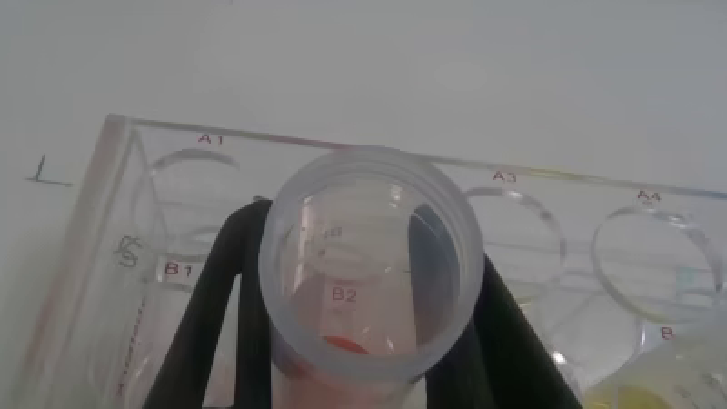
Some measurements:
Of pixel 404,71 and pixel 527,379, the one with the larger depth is pixel 404,71.
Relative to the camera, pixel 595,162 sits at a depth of 251 millimeters.
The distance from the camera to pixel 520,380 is 82 millimeters.
